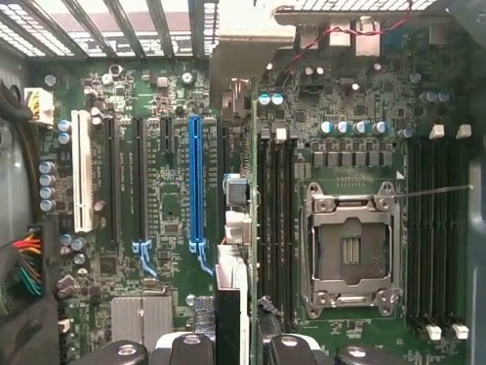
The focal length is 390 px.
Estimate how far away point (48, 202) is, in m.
0.275
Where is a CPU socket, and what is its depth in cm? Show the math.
Pixel: (349, 250)
Endpoints: (349, 196), (351, 307)
Size in pixels = sqrt((351 - 349)^2 + (307 - 196)^2) = 111 px
Actual size ≈ 8.4 cm
Distance from the camera = focal length * actual size / size in pixels = 390 * 8.4 / 111 = 29.5 cm
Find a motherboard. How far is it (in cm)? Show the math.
Pixel: (356, 135)
Endpoints: (42, 208), (465, 208)
Size in pixels = 465 - 42 = 423 px
Actual size ≈ 31.6 cm
Distance from the camera = focal length * actual size / size in pixels = 390 * 31.6 / 423 = 29.1 cm
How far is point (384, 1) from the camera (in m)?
0.234
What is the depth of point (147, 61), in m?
0.282
